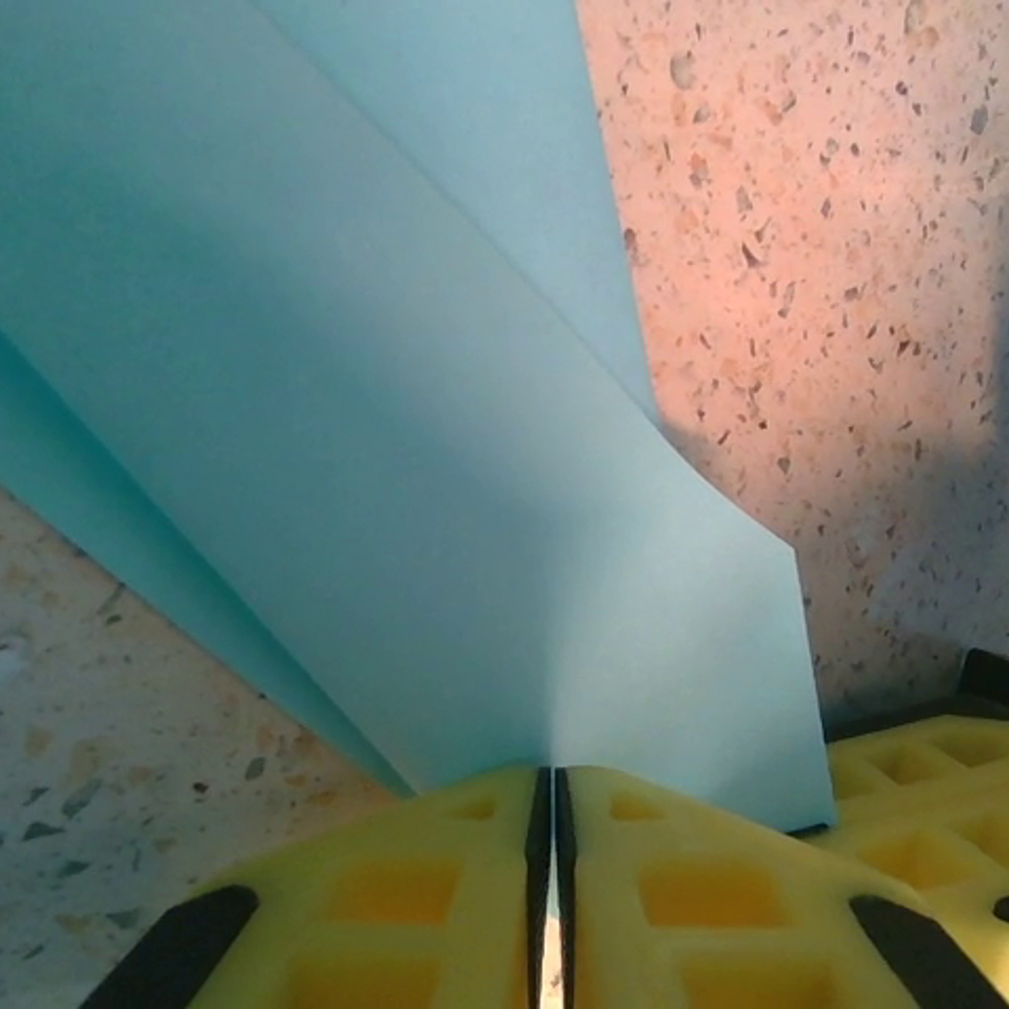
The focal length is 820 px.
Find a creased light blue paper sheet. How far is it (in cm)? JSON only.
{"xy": [377, 425], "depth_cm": 8.0}
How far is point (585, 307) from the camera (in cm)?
9.4
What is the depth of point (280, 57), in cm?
7.0
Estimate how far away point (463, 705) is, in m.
0.091
